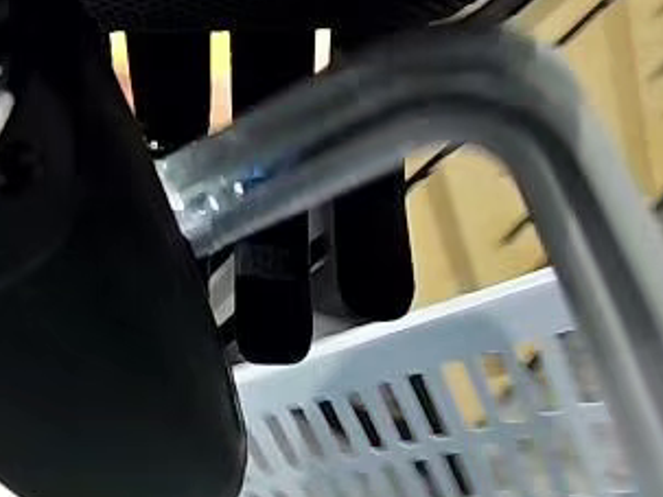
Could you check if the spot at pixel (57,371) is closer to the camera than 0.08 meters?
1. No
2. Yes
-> 2
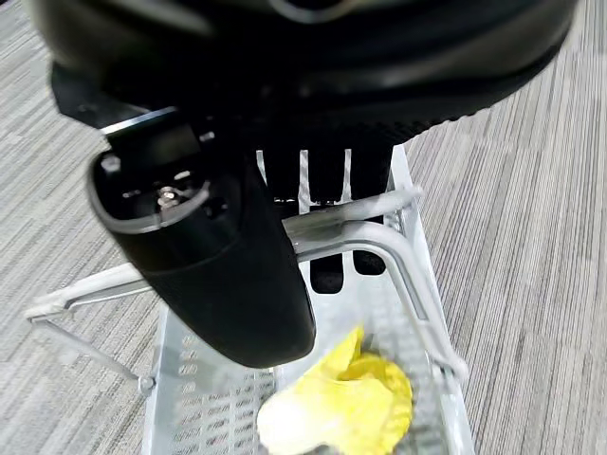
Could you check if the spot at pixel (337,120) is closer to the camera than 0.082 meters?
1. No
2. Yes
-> 2
